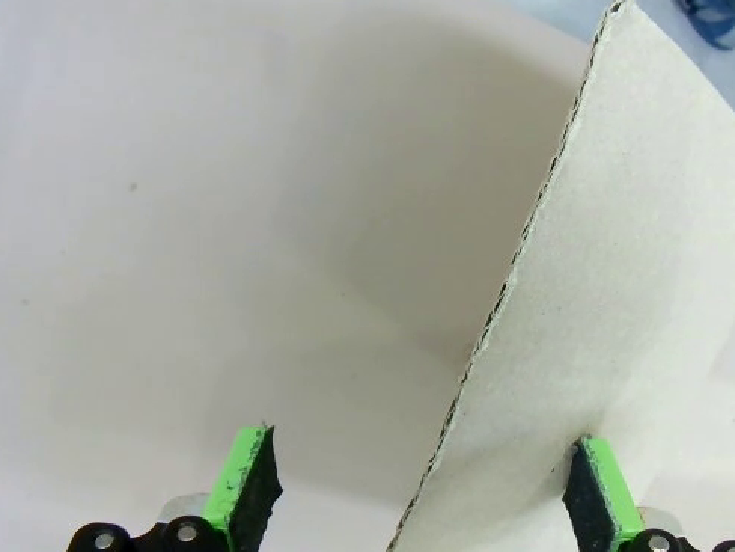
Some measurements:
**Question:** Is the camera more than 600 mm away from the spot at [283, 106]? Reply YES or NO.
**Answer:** NO

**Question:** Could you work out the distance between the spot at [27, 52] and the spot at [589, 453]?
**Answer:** 315 mm

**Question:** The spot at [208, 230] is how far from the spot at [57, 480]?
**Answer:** 198 mm

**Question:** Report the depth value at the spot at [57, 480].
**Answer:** 297 mm

